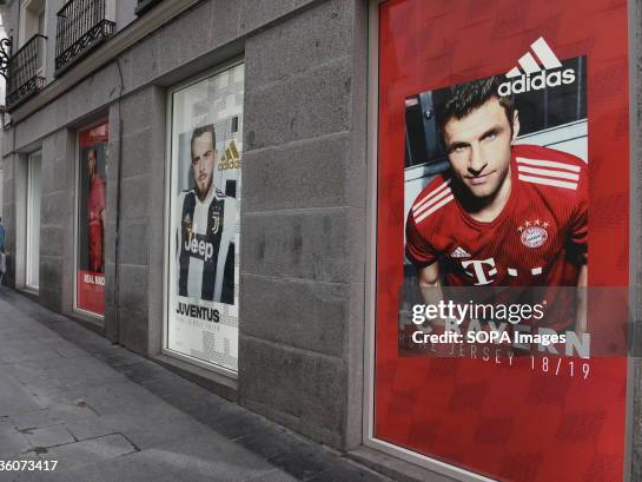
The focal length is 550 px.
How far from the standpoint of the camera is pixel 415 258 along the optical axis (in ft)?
13.1

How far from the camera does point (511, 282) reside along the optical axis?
3.43 metres

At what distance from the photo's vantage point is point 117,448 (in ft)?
13.7

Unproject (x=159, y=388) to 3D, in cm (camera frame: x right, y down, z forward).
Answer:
(-168, 153, 576)

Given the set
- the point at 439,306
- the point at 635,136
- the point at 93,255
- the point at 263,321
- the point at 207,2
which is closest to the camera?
the point at 635,136

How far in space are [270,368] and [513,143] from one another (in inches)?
109

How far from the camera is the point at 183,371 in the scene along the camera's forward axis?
6122 mm

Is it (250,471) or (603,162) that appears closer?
(603,162)

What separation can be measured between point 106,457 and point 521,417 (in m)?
2.89

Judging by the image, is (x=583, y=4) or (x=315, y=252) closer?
(x=583, y=4)

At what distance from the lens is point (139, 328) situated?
702 cm

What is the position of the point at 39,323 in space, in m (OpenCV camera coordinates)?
(-4.59, 1.34, 9.08)

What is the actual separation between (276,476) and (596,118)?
3.03 metres

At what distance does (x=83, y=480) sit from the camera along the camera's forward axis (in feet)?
11.9

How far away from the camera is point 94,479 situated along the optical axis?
3.65 meters

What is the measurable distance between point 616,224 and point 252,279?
124 inches

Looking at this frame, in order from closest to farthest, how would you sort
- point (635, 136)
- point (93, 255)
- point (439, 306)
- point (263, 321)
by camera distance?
point (635, 136) < point (439, 306) < point (263, 321) < point (93, 255)

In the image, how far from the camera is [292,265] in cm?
466

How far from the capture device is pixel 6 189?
13.5m

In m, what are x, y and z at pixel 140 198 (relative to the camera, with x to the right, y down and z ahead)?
(-2.32, -0.55, 7.13)

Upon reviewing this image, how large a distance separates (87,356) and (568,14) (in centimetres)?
639

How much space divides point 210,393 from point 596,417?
378 centimetres
